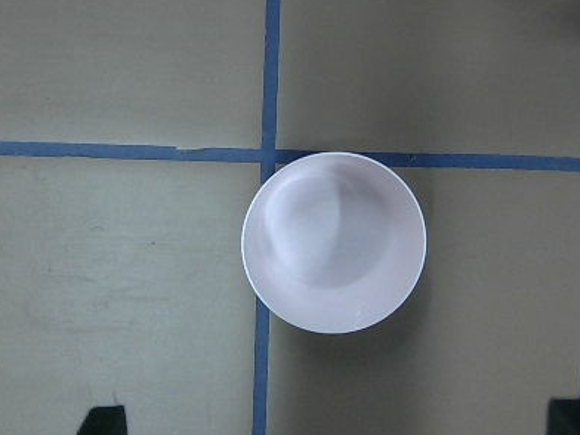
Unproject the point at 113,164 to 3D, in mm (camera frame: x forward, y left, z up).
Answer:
(474, 123, 37)

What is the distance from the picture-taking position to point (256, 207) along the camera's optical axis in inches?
17.77

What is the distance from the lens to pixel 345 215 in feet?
1.583

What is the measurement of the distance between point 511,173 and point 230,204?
0.652 feet

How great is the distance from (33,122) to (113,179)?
0.067 metres

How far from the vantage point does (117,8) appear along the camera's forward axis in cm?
45.3

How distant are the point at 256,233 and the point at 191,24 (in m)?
0.148

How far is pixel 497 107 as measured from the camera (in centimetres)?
47.4

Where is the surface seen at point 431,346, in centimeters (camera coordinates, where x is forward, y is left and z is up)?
(50.7, -10.2, -9.4)

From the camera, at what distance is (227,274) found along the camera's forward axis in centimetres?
49.2

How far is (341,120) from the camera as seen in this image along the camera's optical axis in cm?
47.3

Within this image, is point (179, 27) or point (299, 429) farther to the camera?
point (299, 429)

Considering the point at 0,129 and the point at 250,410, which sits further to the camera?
the point at 250,410

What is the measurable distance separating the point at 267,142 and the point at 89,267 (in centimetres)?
15.4

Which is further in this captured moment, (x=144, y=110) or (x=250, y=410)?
(x=250, y=410)

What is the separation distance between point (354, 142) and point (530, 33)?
0.141 metres

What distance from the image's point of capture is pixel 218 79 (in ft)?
1.525

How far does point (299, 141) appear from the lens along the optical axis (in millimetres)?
475

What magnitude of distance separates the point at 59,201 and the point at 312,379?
0.222 meters

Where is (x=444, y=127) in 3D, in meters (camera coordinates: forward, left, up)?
(0.476, -0.107, 0.062)

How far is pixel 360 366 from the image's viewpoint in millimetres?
509
